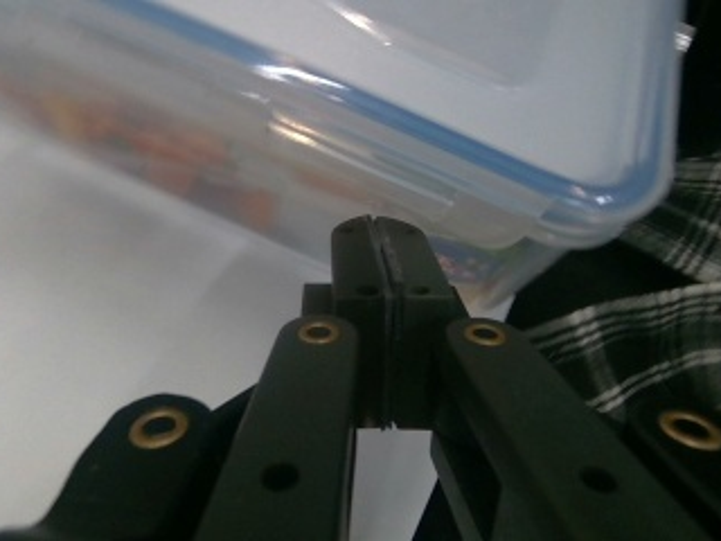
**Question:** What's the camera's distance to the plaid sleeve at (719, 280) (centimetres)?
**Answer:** 24.2 cm

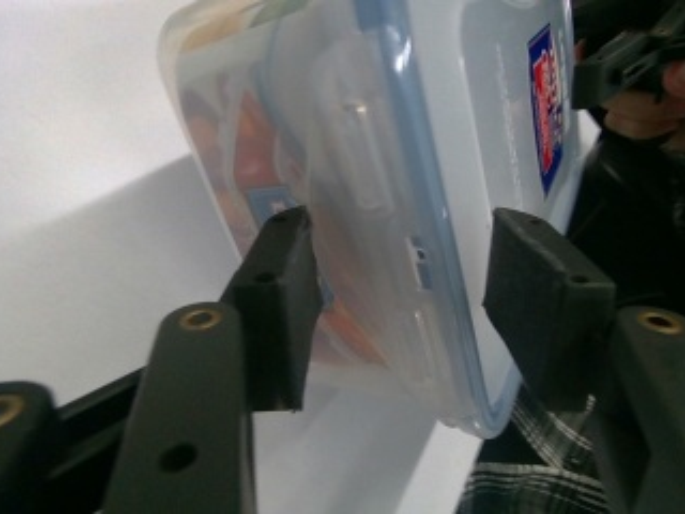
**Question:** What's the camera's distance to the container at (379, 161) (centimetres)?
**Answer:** 10.0 cm

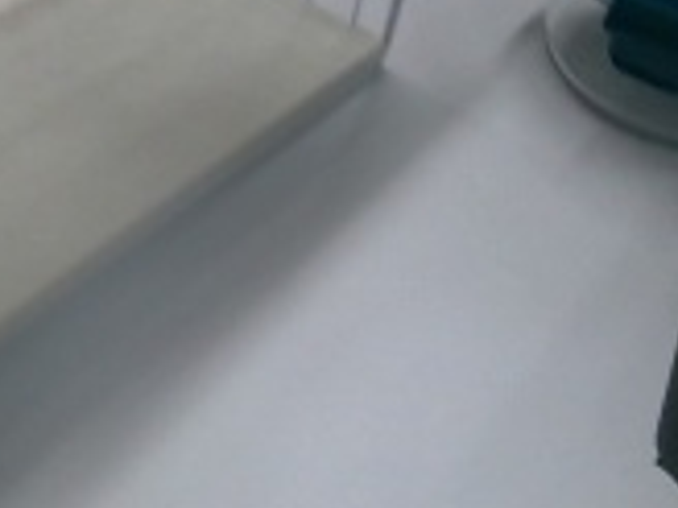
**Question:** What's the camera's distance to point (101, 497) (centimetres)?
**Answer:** 25.0 cm

